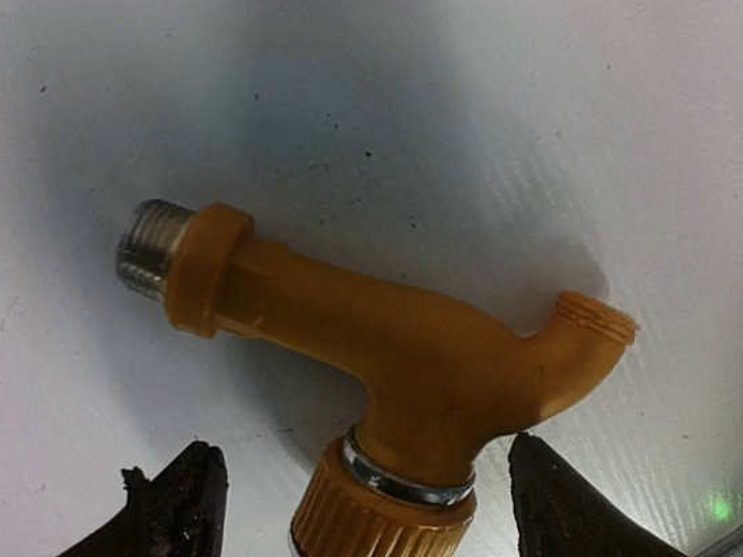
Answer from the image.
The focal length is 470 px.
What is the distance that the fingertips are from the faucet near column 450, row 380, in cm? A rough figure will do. 3 cm
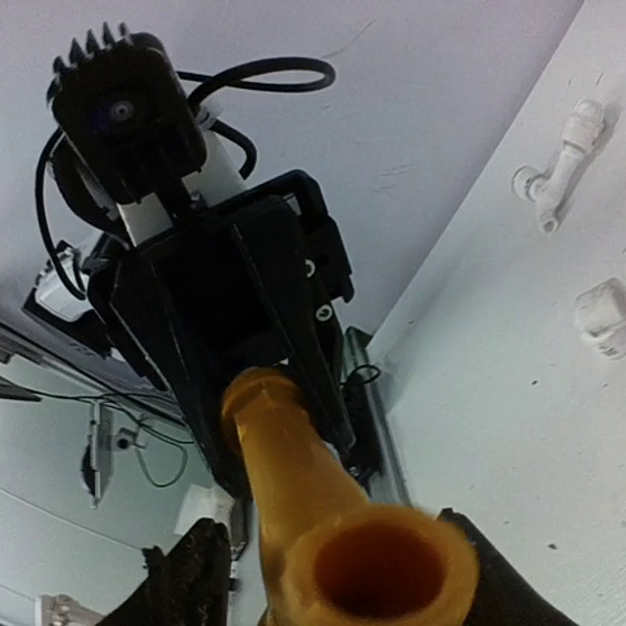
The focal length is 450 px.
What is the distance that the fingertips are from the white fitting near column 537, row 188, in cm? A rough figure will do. 44 cm
